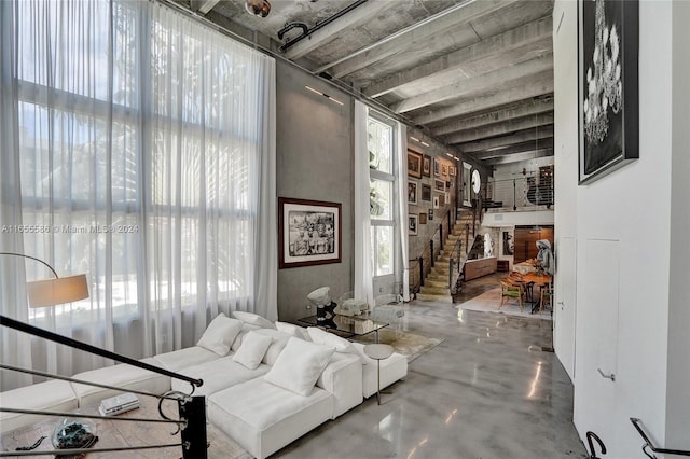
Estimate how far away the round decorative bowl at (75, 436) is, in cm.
230.1
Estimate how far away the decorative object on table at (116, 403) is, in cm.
278.5
